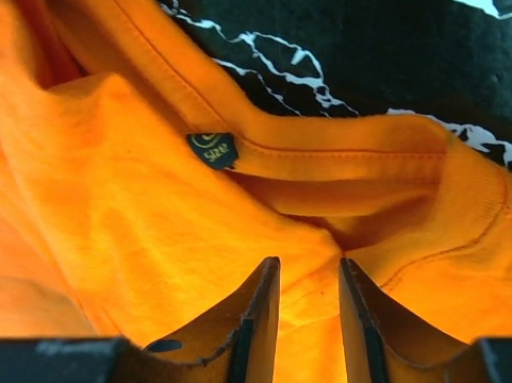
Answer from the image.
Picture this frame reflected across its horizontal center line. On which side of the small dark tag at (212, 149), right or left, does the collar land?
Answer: right
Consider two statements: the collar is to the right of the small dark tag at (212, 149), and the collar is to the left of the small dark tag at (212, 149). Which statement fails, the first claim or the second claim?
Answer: the second claim
